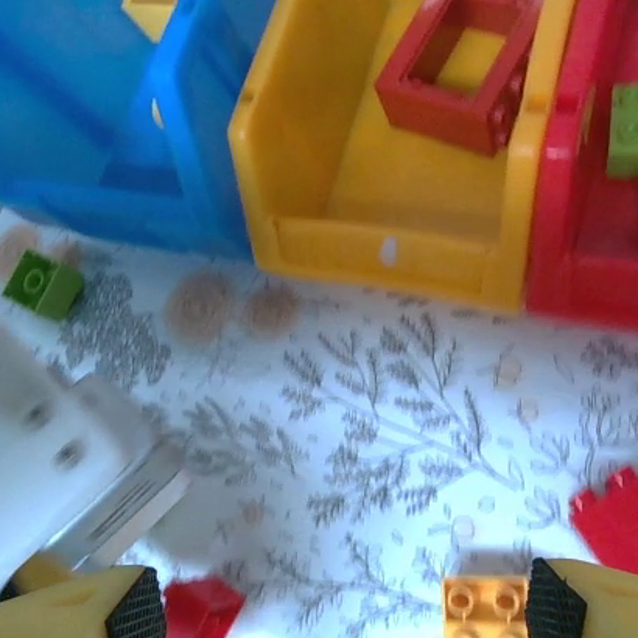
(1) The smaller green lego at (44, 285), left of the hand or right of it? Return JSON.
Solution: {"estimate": "left"}
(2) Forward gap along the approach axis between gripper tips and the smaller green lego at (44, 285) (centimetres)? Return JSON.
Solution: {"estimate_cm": 25.2}
